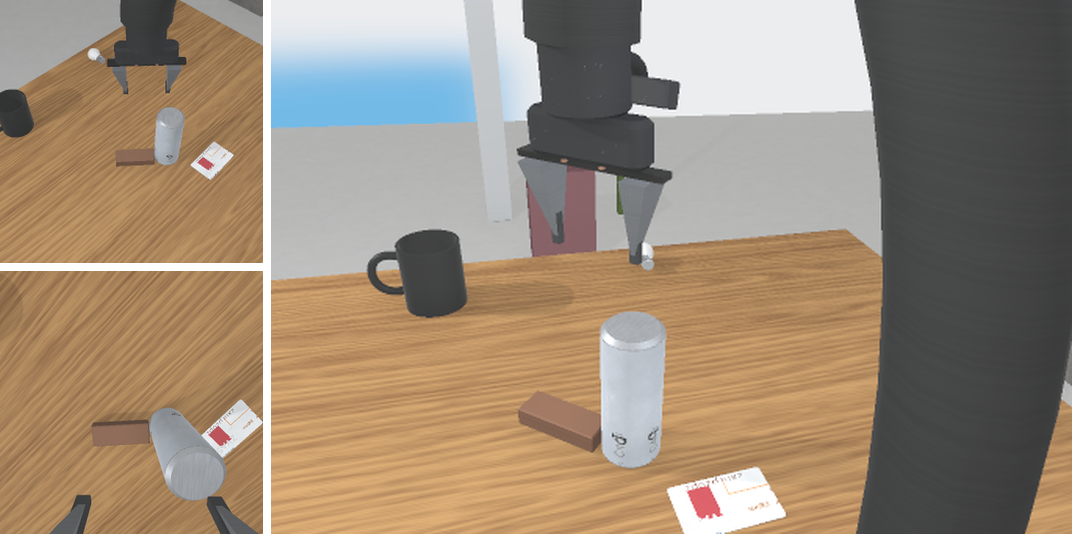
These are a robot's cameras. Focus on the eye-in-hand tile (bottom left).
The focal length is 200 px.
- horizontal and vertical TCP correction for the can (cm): 3.4 to the right, 0.1 up
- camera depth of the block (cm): 27.8
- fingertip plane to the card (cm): 18.4
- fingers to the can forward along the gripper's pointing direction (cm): 4.8
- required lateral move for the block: left
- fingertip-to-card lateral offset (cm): 14.2 to the right
